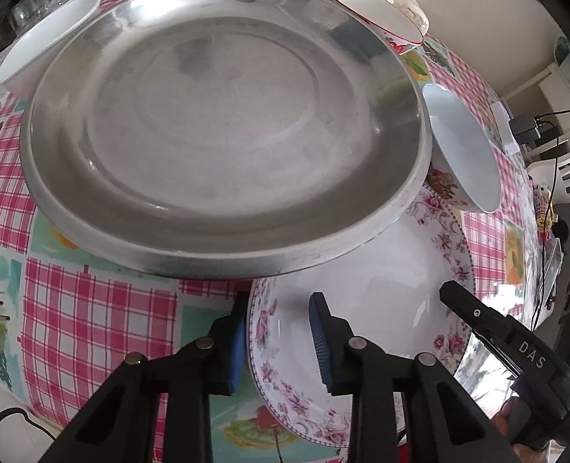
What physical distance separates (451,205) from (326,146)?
10.9 cm

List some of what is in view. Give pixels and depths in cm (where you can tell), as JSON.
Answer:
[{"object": "white bowl", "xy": [44, 40]}, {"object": "large steel plate", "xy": [221, 136], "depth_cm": 11.0}]

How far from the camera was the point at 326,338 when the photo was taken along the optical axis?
0.271ft

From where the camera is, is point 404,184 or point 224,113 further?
point 224,113

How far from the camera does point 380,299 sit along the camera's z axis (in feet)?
0.473

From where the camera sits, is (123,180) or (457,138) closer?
(123,180)

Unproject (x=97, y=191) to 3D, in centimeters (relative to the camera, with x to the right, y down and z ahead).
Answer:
(-8.2, -1.8, 7.9)

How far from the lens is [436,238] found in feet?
0.514

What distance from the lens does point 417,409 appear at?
0.157 feet

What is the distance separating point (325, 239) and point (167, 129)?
0.096 m

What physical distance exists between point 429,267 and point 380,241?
0.053 metres

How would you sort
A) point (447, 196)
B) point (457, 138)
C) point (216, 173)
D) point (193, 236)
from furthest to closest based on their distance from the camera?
point (457, 138)
point (447, 196)
point (216, 173)
point (193, 236)

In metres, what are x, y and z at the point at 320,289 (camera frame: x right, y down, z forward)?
(0.021, 0.034, 0.133)

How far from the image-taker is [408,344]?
14.5 centimetres

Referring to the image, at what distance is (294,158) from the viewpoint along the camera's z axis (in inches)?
4.66

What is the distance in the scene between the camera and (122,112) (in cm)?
9.7

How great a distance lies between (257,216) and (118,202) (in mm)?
64

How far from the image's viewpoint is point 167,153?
0.102 m
